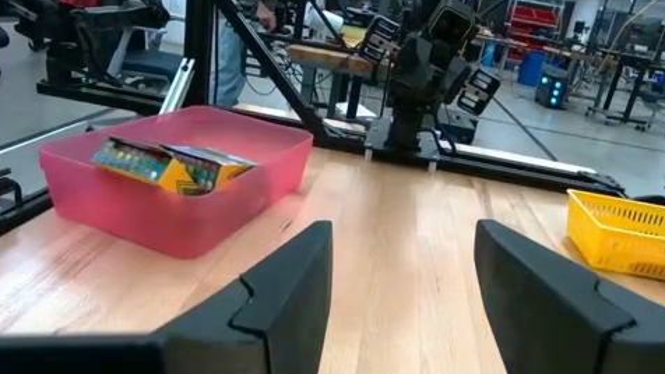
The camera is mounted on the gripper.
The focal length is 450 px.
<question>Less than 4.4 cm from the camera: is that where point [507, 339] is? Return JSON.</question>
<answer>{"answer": false}</answer>
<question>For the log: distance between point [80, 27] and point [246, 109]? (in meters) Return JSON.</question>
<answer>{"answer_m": 0.300}</answer>
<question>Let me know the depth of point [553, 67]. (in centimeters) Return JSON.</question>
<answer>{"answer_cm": 525.8}</answer>
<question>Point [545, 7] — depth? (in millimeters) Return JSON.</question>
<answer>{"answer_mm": 4948}</answer>
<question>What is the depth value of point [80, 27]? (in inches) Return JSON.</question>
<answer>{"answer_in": 30.1}</answer>
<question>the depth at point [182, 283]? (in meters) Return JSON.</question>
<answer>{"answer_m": 0.393}</answer>
